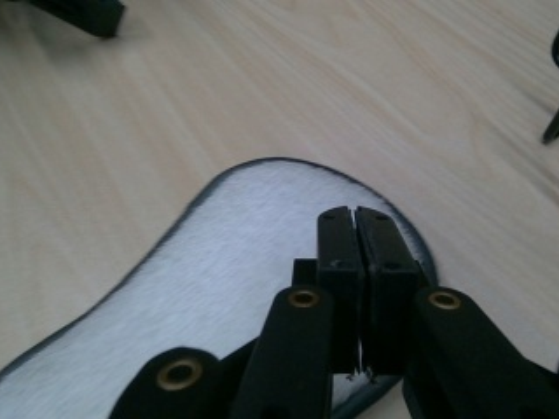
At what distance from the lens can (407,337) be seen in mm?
71

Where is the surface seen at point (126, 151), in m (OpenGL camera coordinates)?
(-0.070, 0.027, -0.183)

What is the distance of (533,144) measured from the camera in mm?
154

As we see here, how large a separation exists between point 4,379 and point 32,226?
61 mm

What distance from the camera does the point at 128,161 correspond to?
181mm

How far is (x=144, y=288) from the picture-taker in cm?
13.8

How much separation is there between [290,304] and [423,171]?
0.111 m

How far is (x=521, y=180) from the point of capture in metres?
0.147

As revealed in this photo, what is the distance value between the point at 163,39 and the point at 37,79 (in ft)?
0.231

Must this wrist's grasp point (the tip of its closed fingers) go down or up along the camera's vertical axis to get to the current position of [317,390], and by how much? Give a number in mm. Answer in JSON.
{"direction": "down", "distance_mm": 17}

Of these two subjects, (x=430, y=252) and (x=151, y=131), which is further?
(x=151, y=131)

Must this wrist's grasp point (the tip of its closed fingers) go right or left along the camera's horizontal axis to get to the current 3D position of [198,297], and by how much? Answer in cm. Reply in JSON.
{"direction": "left", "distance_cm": 4.6}

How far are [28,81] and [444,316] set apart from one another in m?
0.242

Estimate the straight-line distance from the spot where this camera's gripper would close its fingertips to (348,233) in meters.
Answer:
0.021

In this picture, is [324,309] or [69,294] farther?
[69,294]

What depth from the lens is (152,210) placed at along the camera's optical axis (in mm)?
166

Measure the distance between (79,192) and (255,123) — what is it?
0.084 m

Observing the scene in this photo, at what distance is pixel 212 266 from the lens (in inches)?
5.44

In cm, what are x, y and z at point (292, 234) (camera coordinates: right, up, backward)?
(0.5, -0.9, -14.0)

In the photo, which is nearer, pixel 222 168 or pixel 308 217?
pixel 308 217

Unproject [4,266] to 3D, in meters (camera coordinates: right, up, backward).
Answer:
(-0.111, -0.023, -0.164)

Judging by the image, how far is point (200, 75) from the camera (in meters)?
0.200

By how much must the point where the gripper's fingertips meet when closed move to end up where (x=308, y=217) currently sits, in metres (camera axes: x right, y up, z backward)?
(-0.008, 0.003, -0.034)

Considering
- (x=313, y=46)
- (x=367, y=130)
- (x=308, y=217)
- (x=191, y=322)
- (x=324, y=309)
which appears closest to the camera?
(x=324, y=309)

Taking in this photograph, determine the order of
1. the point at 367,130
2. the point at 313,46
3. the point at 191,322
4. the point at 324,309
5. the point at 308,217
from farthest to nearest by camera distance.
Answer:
the point at 313,46
the point at 367,130
the point at 308,217
the point at 191,322
the point at 324,309

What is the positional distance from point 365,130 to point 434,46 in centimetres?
6.5

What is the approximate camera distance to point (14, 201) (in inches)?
7.05
